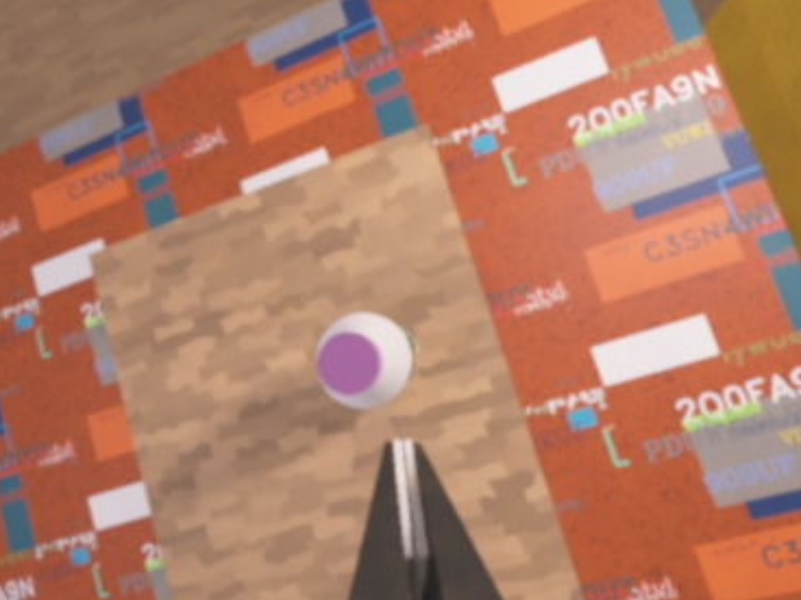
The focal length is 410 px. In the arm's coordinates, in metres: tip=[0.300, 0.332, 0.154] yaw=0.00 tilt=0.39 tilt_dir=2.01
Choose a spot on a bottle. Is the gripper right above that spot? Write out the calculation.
Bottle: pixel (362, 361)
Spot straight below the gripper: (426, 388)
Offset right in the picture ≈ -0.026 m
Offset up in the picture ≈ 0.024 m
Picture right, in the arm's axes = (cos(yaw), sin(yaw)) = (cos(0.00), sin(0.00)) = (1.000, 0.000)
Picture up, in the arm's axes = (-sin(yaw), cos(yaw)) = (0.000, 1.000)
Move = offset right × picture right + offset up × picture up = -0.026 × (1.000, 0.000) + 0.024 × (0.000, 1.000) = (-0.026, 0.024) m
Target = tip + move = (0.300, 0.332) + (-0.026, 0.024) = (0.274, 0.356) m
Distance to move = √((-0.026)² + 0.024²) = 0.035 m
Lined up (within 0.02 m)? 0.035 ≥ 0.02, so no
